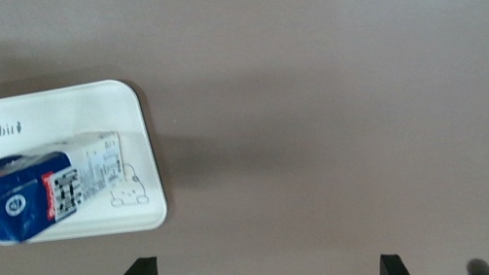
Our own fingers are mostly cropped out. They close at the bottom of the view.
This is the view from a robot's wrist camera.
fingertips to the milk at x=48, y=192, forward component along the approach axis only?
21.9 cm
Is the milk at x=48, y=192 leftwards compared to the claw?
Yes
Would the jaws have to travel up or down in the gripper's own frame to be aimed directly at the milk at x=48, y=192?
Down
